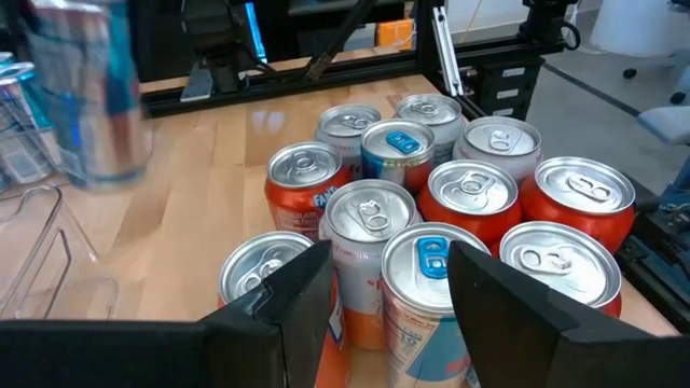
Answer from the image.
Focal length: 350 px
> If I'm looking through this camera, how far away is the point at (71, 298)?
0.328 metres
> Find out if the point at (597, 43) is farther than 5.1 metres from the camera
(Y/N)
N
> I want to know how far the point at (292, 194) is from the camera.
0.236 metres
> What distance is there between the point at (92, 219) and the point at (597, 43)?
3.004 metres
> Need depth of the point at (78, 303) from the camera.
0.323 metres
> Does the point at (447, 61) fall at a range of less than 1 metre from the camera? (Y/N)
Y
> Under 0.3 metres from the camera, the point at (92, 219)? (Y/N)
N
